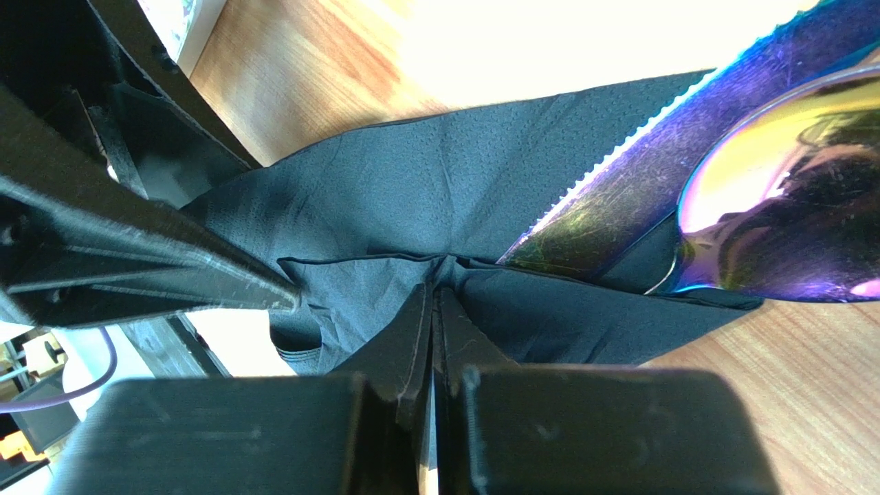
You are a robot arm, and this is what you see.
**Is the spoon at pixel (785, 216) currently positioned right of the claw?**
yep

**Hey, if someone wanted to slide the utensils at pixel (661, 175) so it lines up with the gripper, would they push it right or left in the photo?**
left

